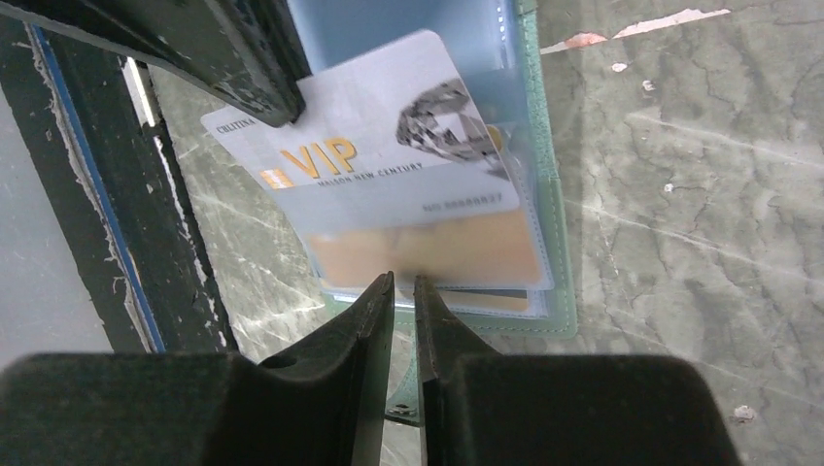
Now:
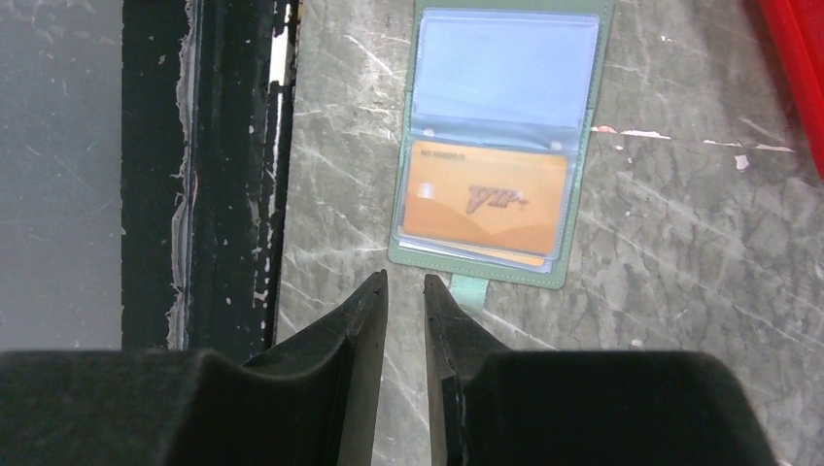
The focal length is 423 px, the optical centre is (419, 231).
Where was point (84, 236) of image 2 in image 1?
[81, 329]
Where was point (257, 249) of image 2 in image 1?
[208, 323]
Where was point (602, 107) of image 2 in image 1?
[563, 1]
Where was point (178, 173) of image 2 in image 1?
[110, 255]
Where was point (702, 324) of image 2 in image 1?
out of view
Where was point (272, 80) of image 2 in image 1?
[142, 122]
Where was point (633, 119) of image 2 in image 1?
[632, 3]
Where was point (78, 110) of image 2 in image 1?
[25, 208]
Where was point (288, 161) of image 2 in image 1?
[194, 217]
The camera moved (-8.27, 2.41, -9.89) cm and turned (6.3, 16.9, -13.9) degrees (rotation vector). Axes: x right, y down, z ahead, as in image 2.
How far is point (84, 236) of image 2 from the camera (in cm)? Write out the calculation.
Match in image 1: (81, 329)
Lens distortion: small
With the camera's turn undone = (81, 329) rotated by (-6.3, -16.9, 13.9) degrees = (-242, 288)
Shift in x = -242 - 84 = -326 px
Pixels from centre = -242 - 419 = -661 px
Depth = (focal length * move right - pixels from centre * move ahead) / shift = (423 * (-8.27) - (-661) * (-9.89)) / (-326) = (-3498.21 - 6537.29) / (-326) = -10035.5 / (-326) = 30.8 cm
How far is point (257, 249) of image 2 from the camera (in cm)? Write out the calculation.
Match in image 1: (208, 323)
Lens distortion: small
With the camera's turn undone = (208, 323) rotated by (-6.3, -16.9, 13.9) degrees = (-19, 315)
Shift in x = -19 - 257 = -276 px
Pixels from centre = -19 - 419 = -438 px
Depth = (focal length * move right - pixels from centre * move ahead) / shift = (423 * (-8.27) - (-438) * (-9.89)) / (-276) = (-3498.21 - 4331.82) / (-276) = -7830.03 / (-276) = 28.4 cm
